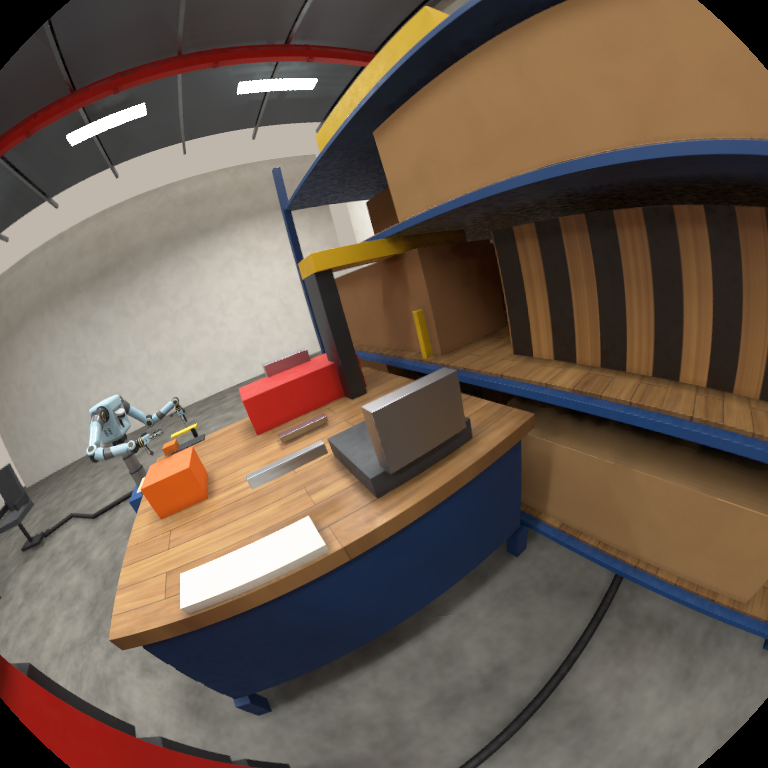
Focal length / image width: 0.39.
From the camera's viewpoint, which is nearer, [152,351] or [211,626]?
[211,626]

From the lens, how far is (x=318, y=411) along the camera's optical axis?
5.273 ft

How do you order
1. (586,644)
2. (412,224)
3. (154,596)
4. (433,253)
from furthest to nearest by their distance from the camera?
(433,253) → (412,224) → (586,644) → (154,596)

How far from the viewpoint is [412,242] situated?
1.62 m

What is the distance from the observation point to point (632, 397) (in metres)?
0.78

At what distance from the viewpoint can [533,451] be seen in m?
1.31

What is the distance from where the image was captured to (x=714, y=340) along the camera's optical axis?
55.0 cm

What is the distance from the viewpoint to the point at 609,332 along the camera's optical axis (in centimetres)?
93.7

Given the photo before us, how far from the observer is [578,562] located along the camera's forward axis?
42.95 inches

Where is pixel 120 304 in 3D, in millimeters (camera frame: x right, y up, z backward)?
(-6440, 1943, -5110)

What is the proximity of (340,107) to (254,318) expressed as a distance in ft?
20.66

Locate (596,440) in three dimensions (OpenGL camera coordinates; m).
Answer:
(0.947, -0.252, -1.082)

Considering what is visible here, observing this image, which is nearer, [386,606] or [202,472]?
[386,606]

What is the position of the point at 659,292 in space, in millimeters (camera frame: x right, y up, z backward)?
(963, 320, -693)

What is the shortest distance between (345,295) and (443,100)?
179.2 cm

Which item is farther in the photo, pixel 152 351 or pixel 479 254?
pixel 152 351

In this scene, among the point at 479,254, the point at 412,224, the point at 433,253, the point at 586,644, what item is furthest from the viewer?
the point at 479,254

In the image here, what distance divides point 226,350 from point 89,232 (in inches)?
206.76

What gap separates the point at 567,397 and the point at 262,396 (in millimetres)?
1412

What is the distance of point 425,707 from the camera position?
667 mm

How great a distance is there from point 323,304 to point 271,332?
6.50 m

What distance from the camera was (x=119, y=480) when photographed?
3215mm

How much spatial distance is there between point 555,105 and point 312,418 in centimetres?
167.5
